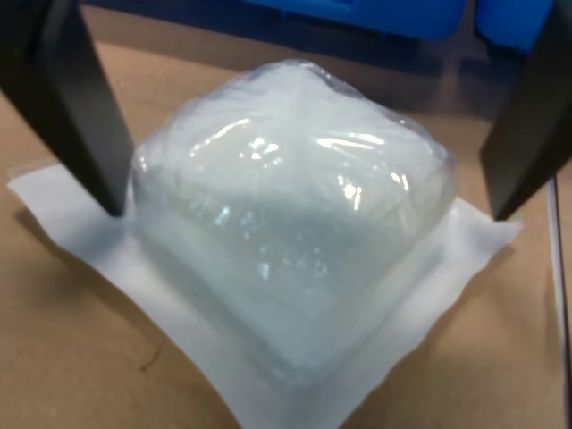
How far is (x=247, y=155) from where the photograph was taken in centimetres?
10.0

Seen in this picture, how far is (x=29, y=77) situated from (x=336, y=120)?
0.054 meters

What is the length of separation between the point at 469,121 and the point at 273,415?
10.8 centimetres

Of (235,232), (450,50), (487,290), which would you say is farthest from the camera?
(450,50)

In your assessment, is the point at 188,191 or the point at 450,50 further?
the point at 450,50

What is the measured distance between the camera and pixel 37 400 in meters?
0.095

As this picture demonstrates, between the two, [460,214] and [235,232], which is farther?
[460,214]

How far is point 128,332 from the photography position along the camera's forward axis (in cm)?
10.5

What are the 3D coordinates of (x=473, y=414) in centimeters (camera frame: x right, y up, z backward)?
(3.3, -3.6, -9.8)

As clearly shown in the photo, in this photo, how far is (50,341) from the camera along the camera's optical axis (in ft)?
0.337

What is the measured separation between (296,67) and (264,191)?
0.038 m

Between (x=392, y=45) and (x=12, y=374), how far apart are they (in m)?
0.151

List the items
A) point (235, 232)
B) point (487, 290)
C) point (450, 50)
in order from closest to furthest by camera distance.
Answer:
point (235, 232), point (487, 290), point (450, 50)

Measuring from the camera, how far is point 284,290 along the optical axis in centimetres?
9.3

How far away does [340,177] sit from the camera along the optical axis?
0.099 metres

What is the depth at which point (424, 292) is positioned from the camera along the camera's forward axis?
0.109m

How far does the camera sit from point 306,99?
0.112 meters

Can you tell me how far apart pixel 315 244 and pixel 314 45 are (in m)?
0.111

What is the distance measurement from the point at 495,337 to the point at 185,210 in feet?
0.214

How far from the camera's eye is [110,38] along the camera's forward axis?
0.179 metres

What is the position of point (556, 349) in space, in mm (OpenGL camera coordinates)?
(52, -27, -109)

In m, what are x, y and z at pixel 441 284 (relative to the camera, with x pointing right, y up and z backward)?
(0.031, -0.014, -0.111)
